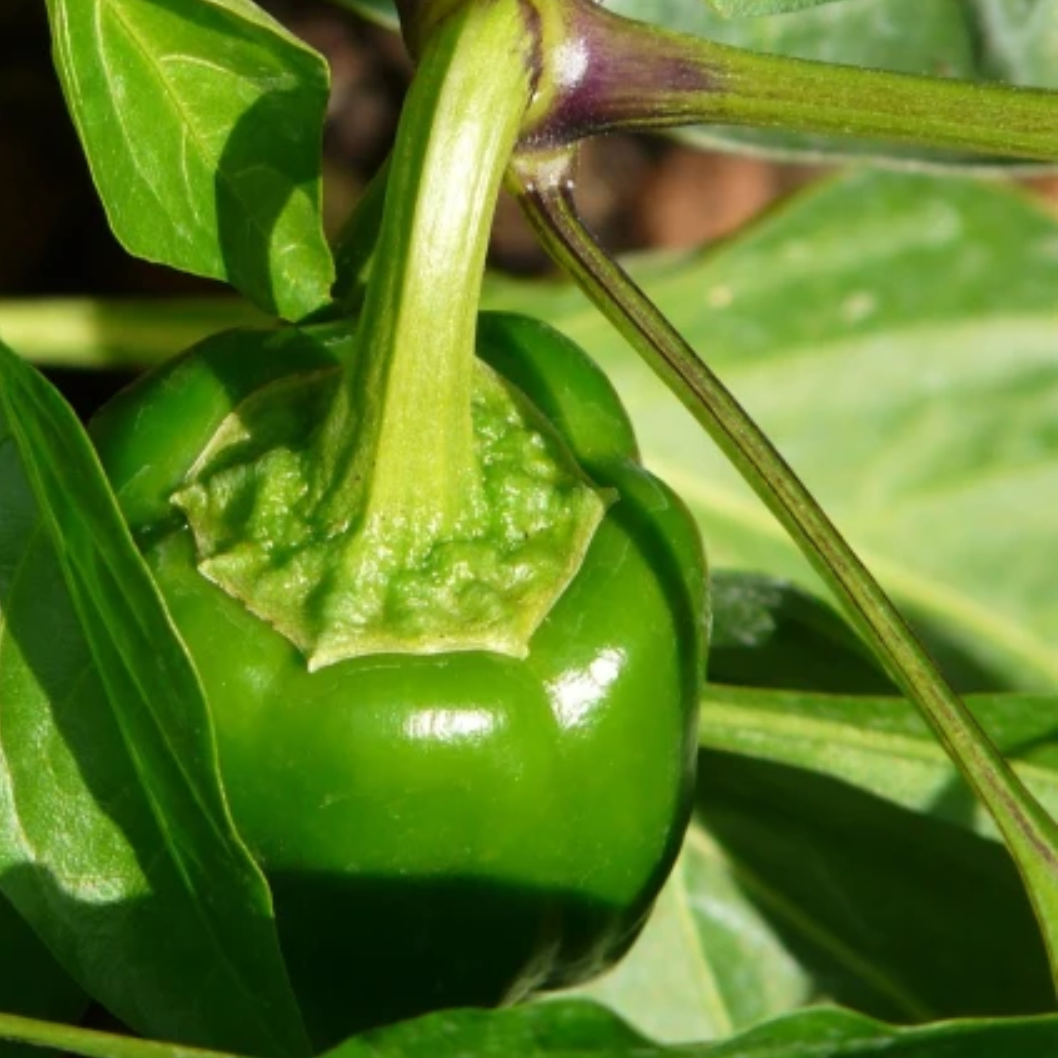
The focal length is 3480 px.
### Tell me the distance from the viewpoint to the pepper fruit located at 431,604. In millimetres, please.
371 mm

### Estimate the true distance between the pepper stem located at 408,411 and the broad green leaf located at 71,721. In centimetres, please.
4.8 cm

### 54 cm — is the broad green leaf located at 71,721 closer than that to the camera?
yep

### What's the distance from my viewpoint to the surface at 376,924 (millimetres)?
381 mm

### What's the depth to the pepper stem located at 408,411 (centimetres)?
36.6 cm

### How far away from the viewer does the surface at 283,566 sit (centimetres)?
37.2 cm

